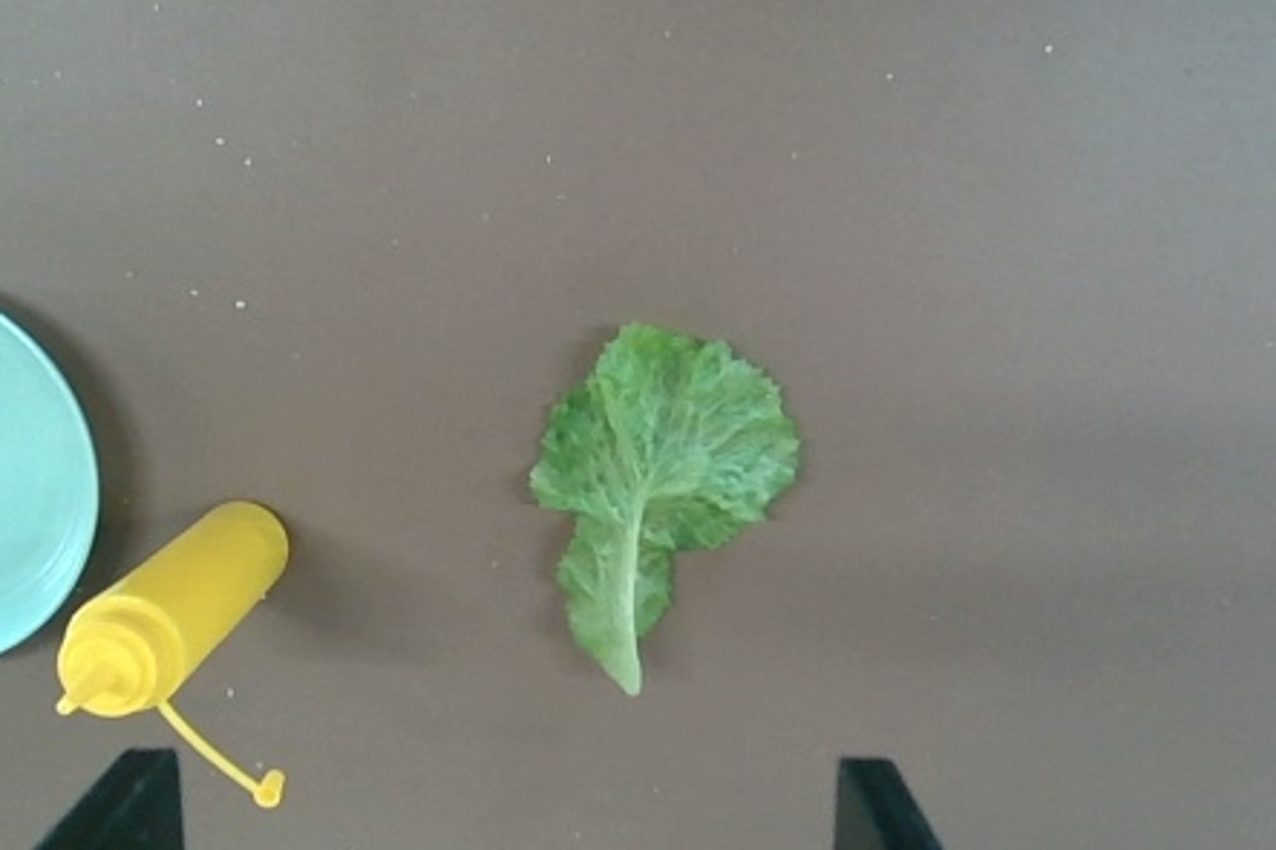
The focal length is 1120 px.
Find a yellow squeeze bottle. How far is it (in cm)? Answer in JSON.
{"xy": [145, 632], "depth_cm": 41.0}
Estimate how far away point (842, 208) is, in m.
0.520
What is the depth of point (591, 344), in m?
0.535
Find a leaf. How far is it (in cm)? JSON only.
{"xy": [672, 450], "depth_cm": 52.3}
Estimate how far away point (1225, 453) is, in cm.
53.6
